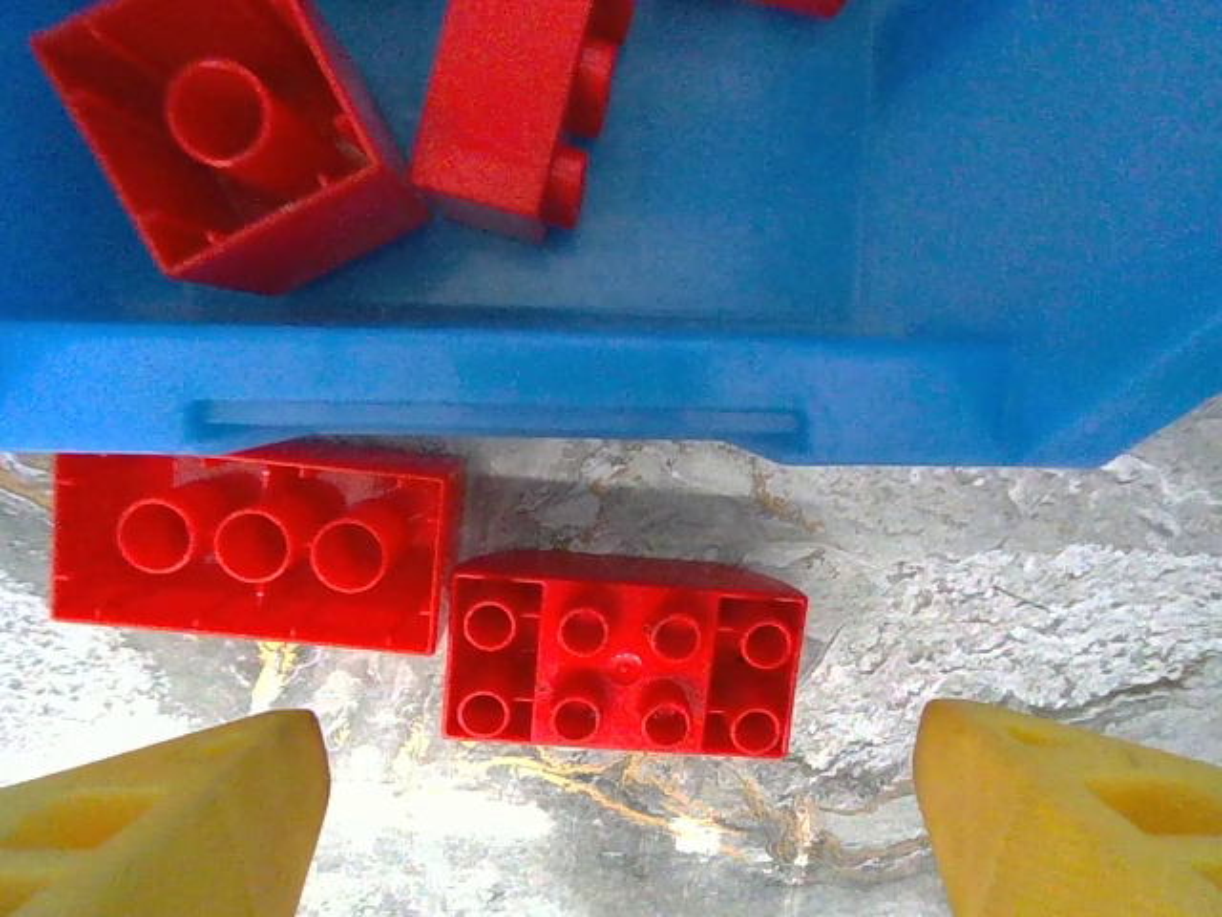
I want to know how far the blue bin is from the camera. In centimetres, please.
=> 12.6
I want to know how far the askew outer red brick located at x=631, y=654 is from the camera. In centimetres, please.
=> 12.8
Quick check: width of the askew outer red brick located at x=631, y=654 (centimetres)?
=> 3.4
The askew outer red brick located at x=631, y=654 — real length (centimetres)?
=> 6.2
